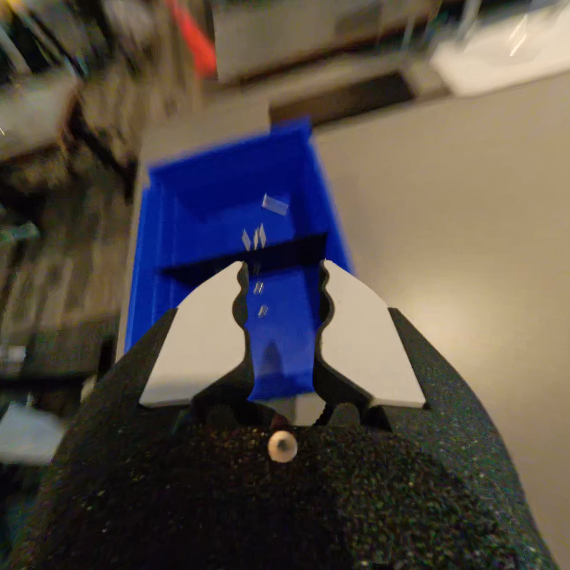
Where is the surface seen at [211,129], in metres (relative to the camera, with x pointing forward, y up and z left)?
(0.472, 0.306, 0.145)

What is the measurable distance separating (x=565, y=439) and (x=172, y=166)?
19.72 inches

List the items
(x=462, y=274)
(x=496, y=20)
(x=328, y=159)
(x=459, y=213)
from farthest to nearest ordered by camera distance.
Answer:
(x=496, y=20) → (x=328, y=159) → (x=459, y=213) → (x=462, y=274)

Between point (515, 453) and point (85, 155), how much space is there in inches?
138.82

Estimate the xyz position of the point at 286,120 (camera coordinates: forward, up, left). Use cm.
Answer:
(44.0, 30.2, -0.4)

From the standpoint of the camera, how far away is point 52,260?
77.94 inches

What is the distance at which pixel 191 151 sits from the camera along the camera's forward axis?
0.46m

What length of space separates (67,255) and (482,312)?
264.8 cm

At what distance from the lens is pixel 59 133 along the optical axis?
1.52 m

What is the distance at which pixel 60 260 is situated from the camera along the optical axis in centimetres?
196.4

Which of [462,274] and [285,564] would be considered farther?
[462,274]

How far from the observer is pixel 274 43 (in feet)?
4.50

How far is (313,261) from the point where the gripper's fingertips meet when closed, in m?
0.17

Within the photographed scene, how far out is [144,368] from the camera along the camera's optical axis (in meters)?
0.07

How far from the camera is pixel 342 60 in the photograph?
47.4 cm

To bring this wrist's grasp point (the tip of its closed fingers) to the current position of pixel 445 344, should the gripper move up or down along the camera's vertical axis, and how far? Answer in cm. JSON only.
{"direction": "down", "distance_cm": 7.4}

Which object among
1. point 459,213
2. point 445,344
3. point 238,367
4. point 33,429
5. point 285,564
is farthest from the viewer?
point 33,429

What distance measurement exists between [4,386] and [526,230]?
1.90 meters

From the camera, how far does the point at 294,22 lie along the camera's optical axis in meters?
1.41

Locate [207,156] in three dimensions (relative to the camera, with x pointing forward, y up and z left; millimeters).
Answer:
(301, 162, 97)

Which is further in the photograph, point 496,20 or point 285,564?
point 496,20

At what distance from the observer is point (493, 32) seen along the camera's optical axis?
1.343ft

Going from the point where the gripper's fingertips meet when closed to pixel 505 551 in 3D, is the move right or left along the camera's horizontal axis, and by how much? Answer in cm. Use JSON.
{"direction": "right", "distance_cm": 3.6}

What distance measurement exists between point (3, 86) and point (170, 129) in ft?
12.05

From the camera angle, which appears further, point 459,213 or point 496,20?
point 496,20

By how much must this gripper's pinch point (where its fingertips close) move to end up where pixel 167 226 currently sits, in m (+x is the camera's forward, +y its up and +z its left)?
(0.170, 0.067, 0.154)

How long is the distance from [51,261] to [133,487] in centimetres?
272.5
